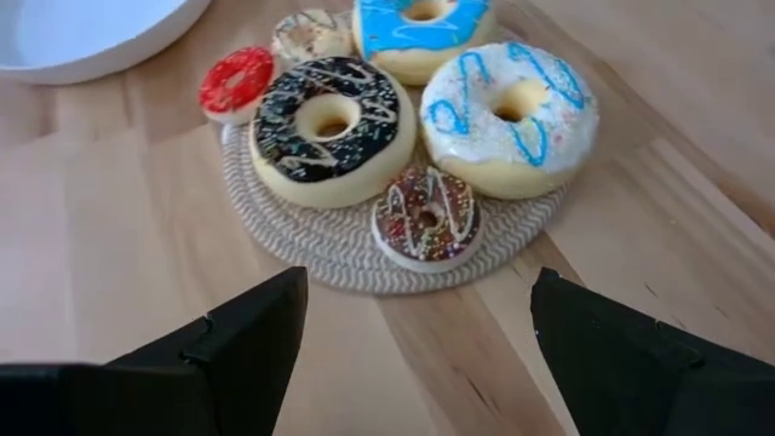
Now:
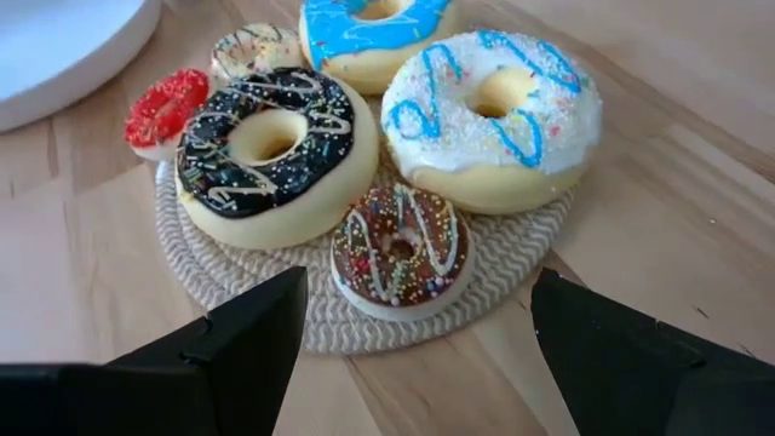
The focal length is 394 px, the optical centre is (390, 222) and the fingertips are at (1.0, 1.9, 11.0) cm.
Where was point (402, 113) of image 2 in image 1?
[439, 110]
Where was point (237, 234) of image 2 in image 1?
[301, 195]
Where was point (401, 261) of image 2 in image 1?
[427, 227]
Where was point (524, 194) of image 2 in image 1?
[528, 186]
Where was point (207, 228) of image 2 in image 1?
[276, 187]
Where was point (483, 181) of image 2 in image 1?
[498, 173]
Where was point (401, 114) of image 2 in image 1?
[438, 111]
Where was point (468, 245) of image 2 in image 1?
[480, 220]
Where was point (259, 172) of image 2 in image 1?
[323, 147]
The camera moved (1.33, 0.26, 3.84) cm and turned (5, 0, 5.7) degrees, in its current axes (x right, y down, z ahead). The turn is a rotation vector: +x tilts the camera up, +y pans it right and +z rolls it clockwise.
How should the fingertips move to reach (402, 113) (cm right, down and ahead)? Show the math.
Same point in image 1: (439, 110)
Lens distortion: small
With the camera's turn undone = (439, 110) rotated by (-5, 0, -5.7) degrees = (429, 142)
Disparity in y = 142 − 113 = 29 px
Pixels from centre = 142 − 222 = -80 px
Depth = (focal length × move down − pixels from centre × move ahead) / disparity = (394 × 0.26 − (-80) × 3.84) / 29 = (102.44 − (-307.2)) / 29 = 409.64 / 29 = 14.1 cm
Right of the camera = (x − centre x) × depth / focal length = (402 − 390) × 14.1 / 394 = 0.4 cm
Down from the camera = (y − centre y) × depth / focal length = (113 − 222) × 14.1 / 394 = -3.9 cm
From the fingertips = (right, down, depth) − fingertips = (0.4, -3.9, 14.1) − (1.0, 1.9, 11.0) = (-0.6, -5.8, 3.1) cm
Between the fingers? no
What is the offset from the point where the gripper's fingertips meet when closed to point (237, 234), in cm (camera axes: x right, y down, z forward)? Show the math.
Same point in image 1: (301, 195)
Lens distortion: small
With the camera's turn undone = (301, 195) rotated by (-5, 0, -5.7) degrees = (301, 238)
Disparity in x = 301 − 237 = 64 px
Pixels from centre = 301 − 390 = -89 px
Depth = (focal length × move right − pixels from centre × move ahead) / disparity = (394 × 1.33 − (-89) × 3.84) / 64 = (524.02 − (-341.76)) / 64 = 865.78 / 64 = 13.5 cm
Right of the camera = (x − centre x) × depth / focal length = (237 − 390) × 13.5 / 394 = -5.2 cm
Down from the camera = (y − centre y) × depth / focal length = (234 − 222) × 13.5 / 394 = 0.4 cm
From the fingertips = (right, down, depth) − fingertips = (-5.2, 0.4, 13.5) − (1.0, 1.9, 11.0) = (-6.2, -1.5, 2.5) cm
Between the fingers? no
